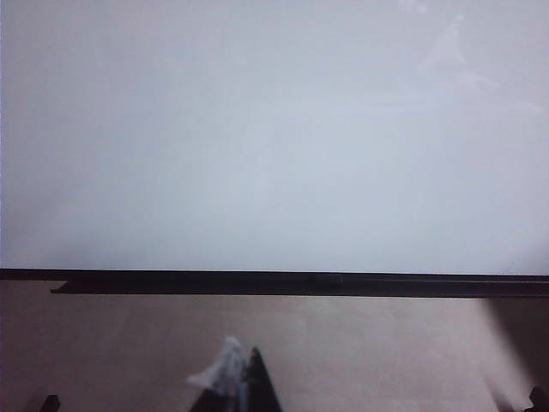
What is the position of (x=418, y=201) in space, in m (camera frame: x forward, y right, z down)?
(0.434, 0.152, -0.006)

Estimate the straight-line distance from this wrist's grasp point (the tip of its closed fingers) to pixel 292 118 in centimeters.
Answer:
32.3

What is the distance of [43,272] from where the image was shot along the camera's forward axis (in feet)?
1.552

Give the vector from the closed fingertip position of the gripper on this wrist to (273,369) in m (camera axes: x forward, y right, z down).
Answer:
(1.104, -0.017, 0.460)

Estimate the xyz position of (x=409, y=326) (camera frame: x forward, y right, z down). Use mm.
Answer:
(1359, 444, 416)

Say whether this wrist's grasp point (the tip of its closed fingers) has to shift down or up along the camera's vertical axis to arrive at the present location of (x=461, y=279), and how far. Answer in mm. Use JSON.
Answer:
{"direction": "down", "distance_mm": 51}

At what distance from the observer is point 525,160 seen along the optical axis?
0.412m

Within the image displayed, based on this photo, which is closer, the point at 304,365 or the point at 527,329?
the point at 304,365

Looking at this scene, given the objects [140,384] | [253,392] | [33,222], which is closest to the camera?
[253,392]

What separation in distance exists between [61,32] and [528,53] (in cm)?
43.1

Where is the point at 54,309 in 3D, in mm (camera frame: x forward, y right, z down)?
(1417, -823, 371)

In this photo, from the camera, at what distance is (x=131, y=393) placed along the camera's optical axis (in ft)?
3.673

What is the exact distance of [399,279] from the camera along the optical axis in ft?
1.570

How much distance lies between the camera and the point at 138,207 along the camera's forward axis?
43.7 centimetres

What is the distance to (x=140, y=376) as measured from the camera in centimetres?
117.0

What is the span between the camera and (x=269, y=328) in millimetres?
1343

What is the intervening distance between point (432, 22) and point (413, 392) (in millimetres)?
1078

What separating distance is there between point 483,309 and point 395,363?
45.4cm

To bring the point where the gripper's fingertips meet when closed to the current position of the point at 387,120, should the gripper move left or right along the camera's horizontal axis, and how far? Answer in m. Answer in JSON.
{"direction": "right", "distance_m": 0.115}

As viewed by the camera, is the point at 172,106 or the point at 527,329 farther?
the point at 527,329

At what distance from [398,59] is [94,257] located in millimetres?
400

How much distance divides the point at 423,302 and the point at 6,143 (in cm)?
140.2

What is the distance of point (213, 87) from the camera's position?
1.238 feet

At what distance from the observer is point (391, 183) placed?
424 millimetres

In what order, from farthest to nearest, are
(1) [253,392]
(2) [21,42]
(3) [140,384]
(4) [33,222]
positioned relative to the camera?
(3) [140,384]
(4) [33,222]
(2) [21,42]
(1) [253,392]

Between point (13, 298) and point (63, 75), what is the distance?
4.714 feet

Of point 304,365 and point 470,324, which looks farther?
point 470,324
